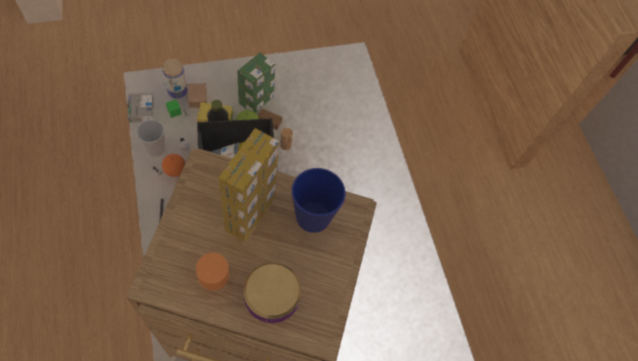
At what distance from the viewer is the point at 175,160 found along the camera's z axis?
1545 mm

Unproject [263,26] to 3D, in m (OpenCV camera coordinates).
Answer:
(-0.274, -0.758, 2.800)

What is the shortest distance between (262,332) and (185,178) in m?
0.286

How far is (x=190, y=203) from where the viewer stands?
903mm

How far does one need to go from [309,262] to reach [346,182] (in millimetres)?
774

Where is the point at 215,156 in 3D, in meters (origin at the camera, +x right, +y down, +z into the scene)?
(-0.176, -0.040, 0.949)

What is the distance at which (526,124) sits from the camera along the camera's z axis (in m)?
2.361

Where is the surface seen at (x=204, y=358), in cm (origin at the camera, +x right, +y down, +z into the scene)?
(-17.6, 27.3, 84.7)

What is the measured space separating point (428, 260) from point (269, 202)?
77.1cm

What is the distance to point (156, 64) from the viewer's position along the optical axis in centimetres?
262.7

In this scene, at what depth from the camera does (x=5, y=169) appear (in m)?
2.298

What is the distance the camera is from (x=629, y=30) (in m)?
1.800

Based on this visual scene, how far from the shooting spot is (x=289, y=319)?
2.723 ft

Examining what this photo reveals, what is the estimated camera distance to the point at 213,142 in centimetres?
157.2

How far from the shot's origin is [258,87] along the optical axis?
162.2cm
